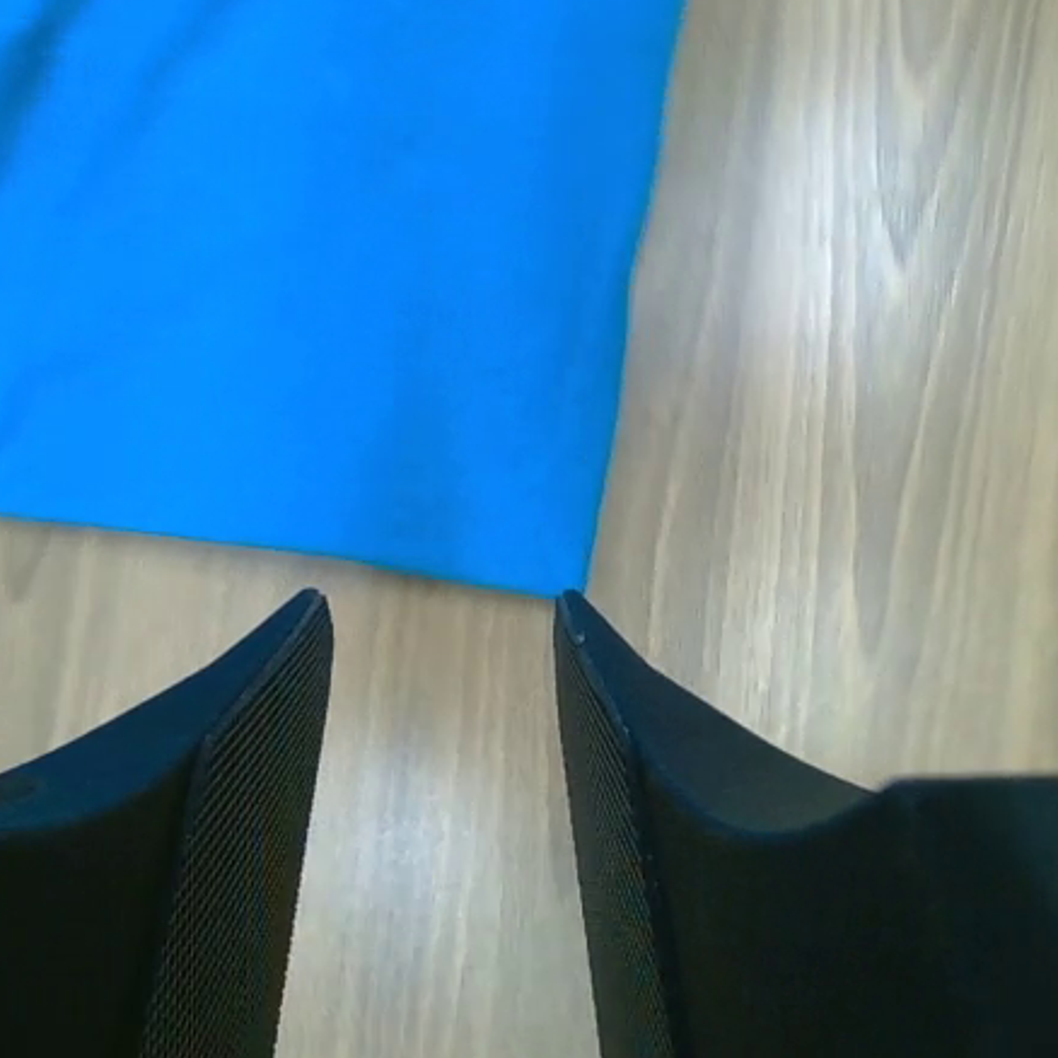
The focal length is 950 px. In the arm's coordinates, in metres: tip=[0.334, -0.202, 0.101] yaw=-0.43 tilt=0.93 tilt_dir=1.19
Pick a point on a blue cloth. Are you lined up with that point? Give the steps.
Blue cloth: pixel (172, 218)
Going straight down, the gripper lands at: (479, 577)
Error right in the picture ≈ -0.069 m
Error up in the picture ≈ 0.086 m
Picture right, in the arm's axes = (cos(yaw), sin(yaw)) = (cos(-0.43), sin(-0.43)) = (0.909, -0.417)
Picture up, in the arm's axes = (-sin(yaw), cos(yaw)) = (0.417, 0.909)
Move = error right × picture right + error up × picture up = -0.069 × (0.909, -0.417) + 0.086 × (0.417, 0.909) = (-0.027, 0.107) m
Target = tip + move = (0.334, -0.202) + (-0.027, 0.107) = (0.307, -0.095) m
Distance to move = √((-0.027)² + 0.107²) = 0.110 m
Lined up (within 0.02 m)? 0.110 ≥ 0.02, so no
